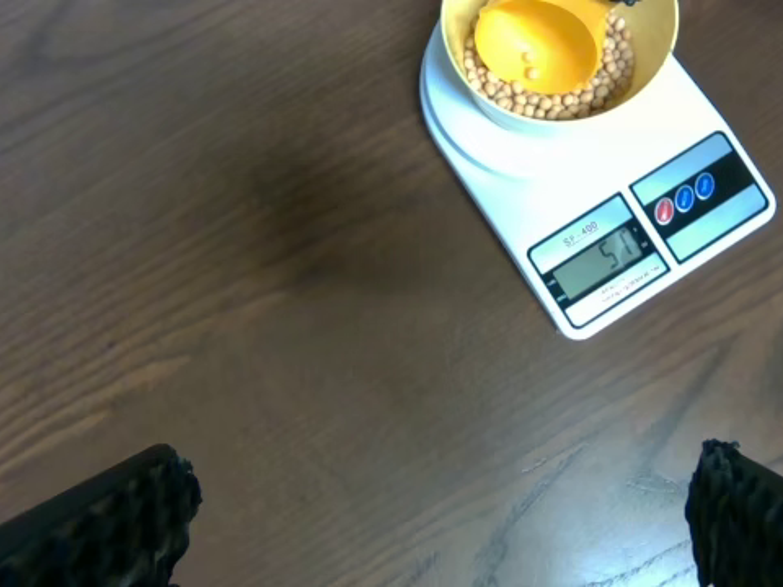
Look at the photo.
<question>In tool terms, how much left/right and up/down until the tool tip points at the yellow scoop seen at (537, 35)?
A: left: 4.8 cm and up: 7.3 cm
B: right: 4.8 cm and up: 7.3 cm
C: right: 4.8 cm and down: 7.3 cm
D: left: 4.8 cm and down: 7.3 cm</question>
<answer>B</answer>
<question>wrist view, how much up or down to line the jaws with the bowl seen at (654, 35)?
A: up: 7.3 cm
B: down: 7.3 cm</question>
<answer>A</answer>
<question>The gripper tips — how far from the white digital kitchen scale seen at (614, 204)?
A: 39.8 cm
B: 25.4 cm
C: 16.2 cm
D: 62.4 cm</question>
<answer>B</answer>
<question>How far is the bowl seen at (654, 35) in front of your fingers, counting only the direction they point?
A: 35.4 cm
B: 51.7 cm
C: 16.6 cm
D: 24.2 cm</question>
<answer>D</answer>
